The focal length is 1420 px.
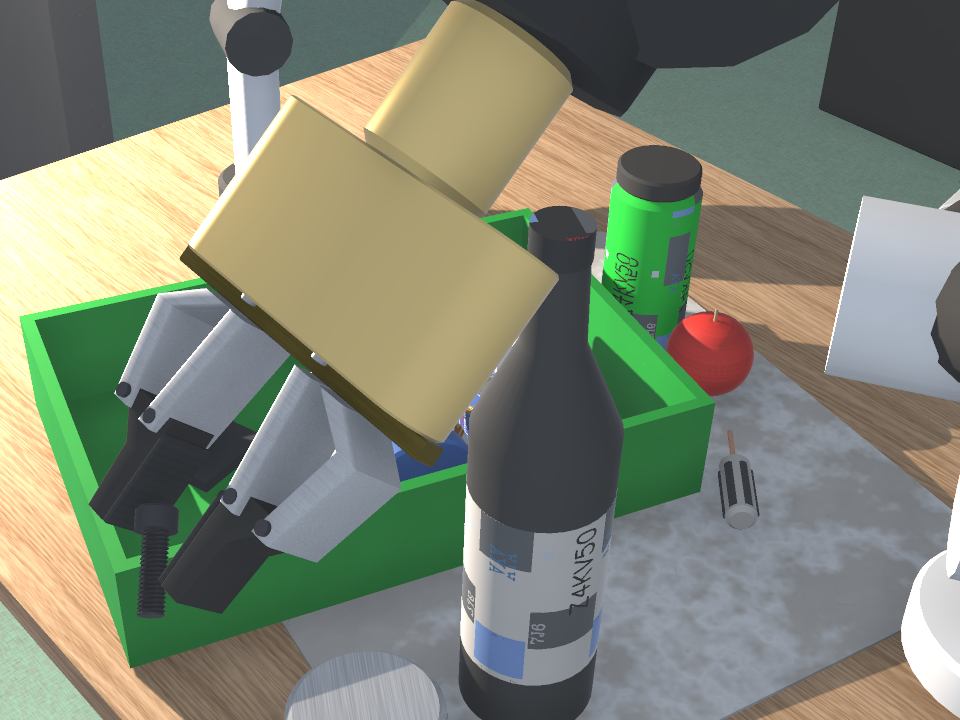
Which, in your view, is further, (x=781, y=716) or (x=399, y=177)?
(x=781, y=716)

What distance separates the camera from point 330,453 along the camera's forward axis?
397mm

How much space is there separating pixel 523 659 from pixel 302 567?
15.1 centimetres

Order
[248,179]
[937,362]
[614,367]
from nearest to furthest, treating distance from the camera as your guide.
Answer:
[248,179], [937,362], [614,367]

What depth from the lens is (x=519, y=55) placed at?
375mm

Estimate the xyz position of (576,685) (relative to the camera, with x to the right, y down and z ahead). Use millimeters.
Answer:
(52, 175, 765)

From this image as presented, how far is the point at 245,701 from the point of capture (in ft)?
2.59

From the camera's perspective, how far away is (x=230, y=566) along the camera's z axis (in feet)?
1.27

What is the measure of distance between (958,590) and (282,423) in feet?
1.86

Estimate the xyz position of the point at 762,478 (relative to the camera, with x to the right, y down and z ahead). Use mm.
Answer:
(190, 80, 953)

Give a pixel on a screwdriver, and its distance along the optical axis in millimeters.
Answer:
[737,489], 911 millimeters

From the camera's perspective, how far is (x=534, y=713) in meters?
0.76

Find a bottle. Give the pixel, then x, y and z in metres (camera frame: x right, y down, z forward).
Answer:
(540,500), at (0.029, 0.067, 0.673)

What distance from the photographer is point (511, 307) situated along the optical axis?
14.30 inches

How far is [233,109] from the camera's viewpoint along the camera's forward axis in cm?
114.4

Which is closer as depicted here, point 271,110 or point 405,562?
point 405,562

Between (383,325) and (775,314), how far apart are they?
0.79 m

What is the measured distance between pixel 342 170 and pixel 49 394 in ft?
1.77

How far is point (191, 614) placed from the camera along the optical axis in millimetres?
798
